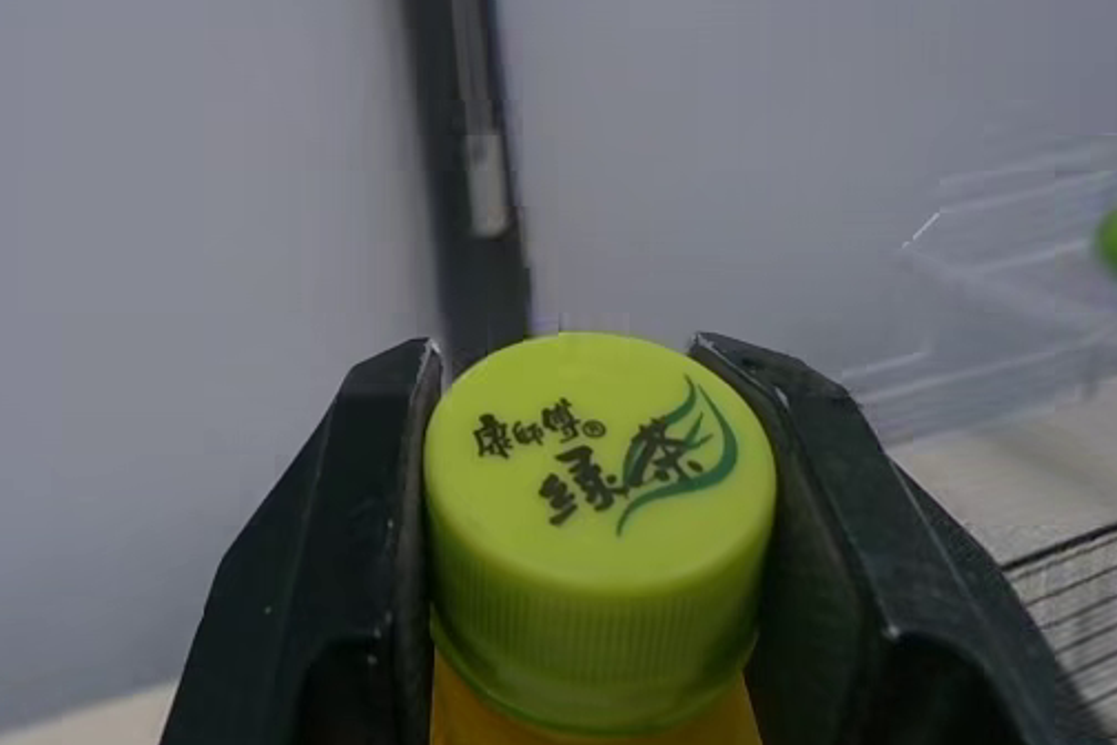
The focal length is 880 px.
Input: Across, is the cap bigger than 6 cm? (yes/no)
Output: no
Input: Find the depth of the cap. No need to be exact.
Output: 7 cm
